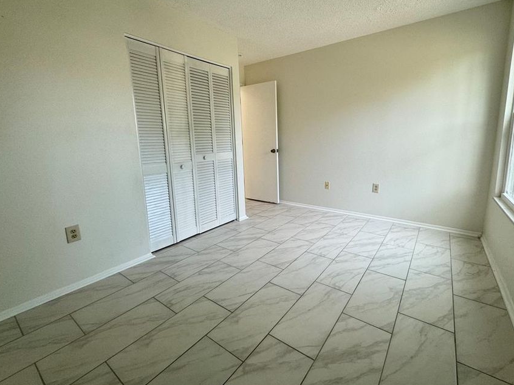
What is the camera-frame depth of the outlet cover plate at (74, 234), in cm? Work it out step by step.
Opposite edges: (71, 225), (74, 242)
Physical size parallel to the image plane ≈ 12.6 cm
Size in the image = √((74 - 71)² + (242 - 225)²) = 17 px
Focal length ≈ 230 px
Depth = focal length × physical size / size in the image = 230 × 12.6 / 17 = 170.5 cm
